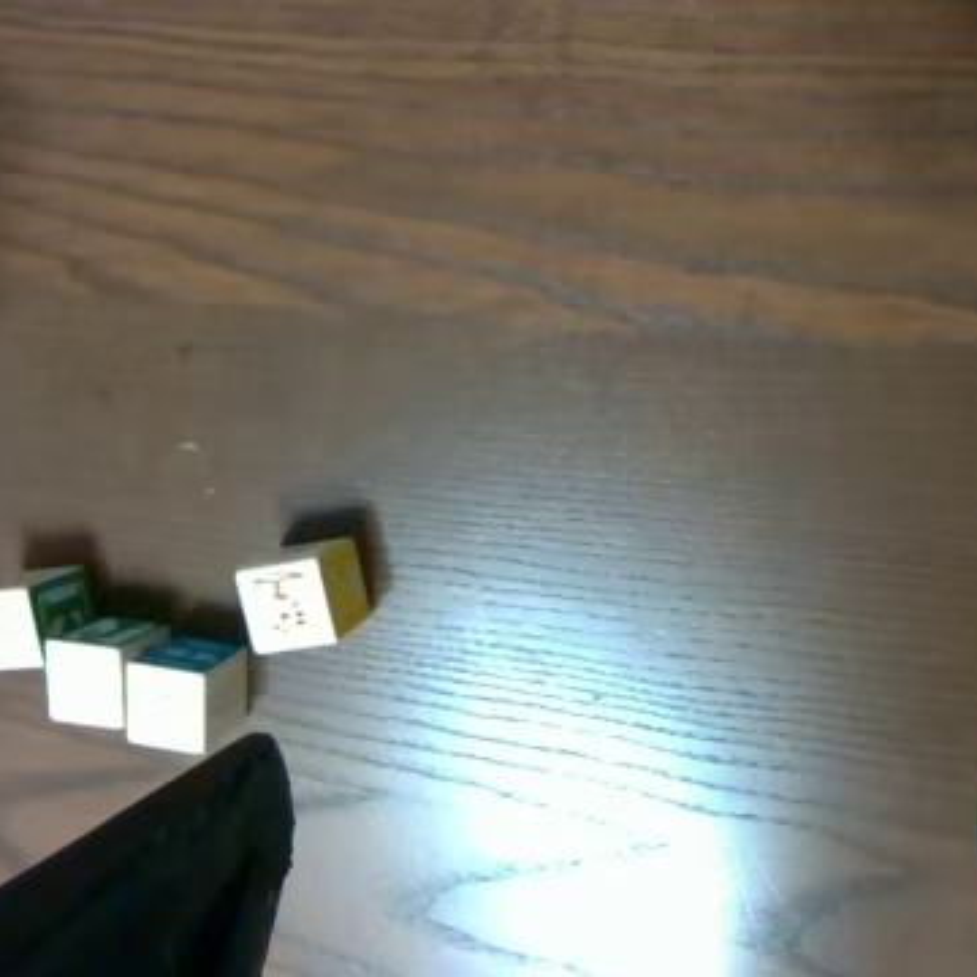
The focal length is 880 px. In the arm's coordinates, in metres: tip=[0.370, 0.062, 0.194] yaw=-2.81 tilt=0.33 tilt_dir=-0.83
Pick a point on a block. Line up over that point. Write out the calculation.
Block: at (14, 614)
Spot straight below the gripper: (705, 514)
Gap right in the picture ≈ -0.242 m
Gap up in the picture ≈ -0.038 m
Picture right, in the arm's axes = (cos(yaw), sin(yaw)) = (cos(-2.81), sin(-2.81)) = (-0.946, -0.326)
Picture up, in the arm's axes = (-sin(yaw), cos(yaw)) = (0.326, -0.946)
Move = gap right × picture right + gap up × picture up = -0.242 × (-0.946, -0.326) + (-0.038) × (0.326, -0.946) = (0.217, 0.115) m
Target = tip + move = (0.370, 0.062) + (0.217, 0.115) = (0.587, 0.177) m
Length of the move = √(0.217² + 0.115²) = 0.246 m
Lined up before the move (within 0.02 m)? 0.246 ≥ 0.02, so no
